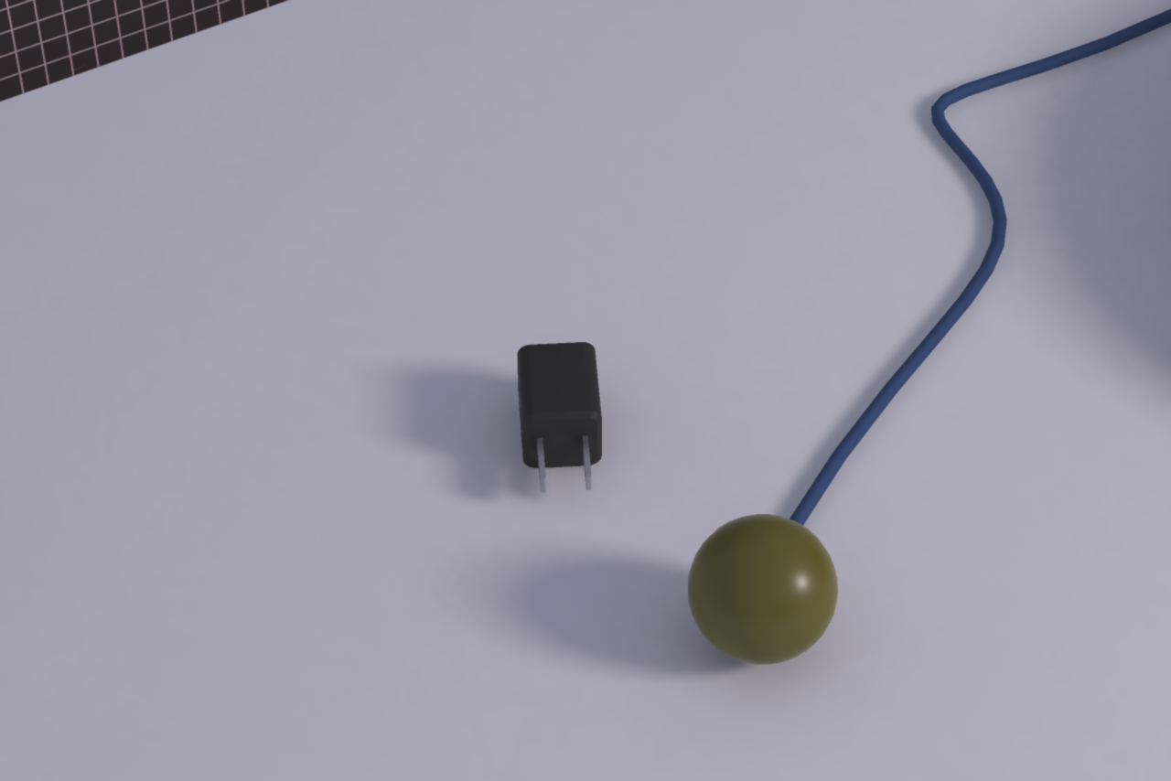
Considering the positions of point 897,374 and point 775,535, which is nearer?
point 775,535

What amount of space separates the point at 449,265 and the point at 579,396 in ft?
0.295

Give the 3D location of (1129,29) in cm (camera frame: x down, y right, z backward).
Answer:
(-11.9, 18.0, -95.3)

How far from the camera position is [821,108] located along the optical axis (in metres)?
0.931

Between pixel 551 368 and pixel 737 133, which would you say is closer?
pixel 551 368

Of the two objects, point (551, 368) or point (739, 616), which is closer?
point (739, 616)

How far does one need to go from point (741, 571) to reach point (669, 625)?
0.043 metres

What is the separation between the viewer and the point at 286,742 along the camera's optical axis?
754mm

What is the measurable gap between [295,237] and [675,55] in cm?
14.8

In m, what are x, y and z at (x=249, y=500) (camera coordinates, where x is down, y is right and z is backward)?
(0.031, -0.095, -0.813)

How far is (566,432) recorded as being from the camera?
0.809m

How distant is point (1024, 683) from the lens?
76.7 centimetres

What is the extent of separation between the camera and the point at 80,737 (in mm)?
755

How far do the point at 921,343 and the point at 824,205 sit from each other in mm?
70

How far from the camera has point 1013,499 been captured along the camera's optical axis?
813mm

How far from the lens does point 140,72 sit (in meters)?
0.944

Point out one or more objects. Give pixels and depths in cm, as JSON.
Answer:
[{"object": "charger", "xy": [559, 407], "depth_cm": 80.7}]

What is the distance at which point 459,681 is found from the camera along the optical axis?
0.768m
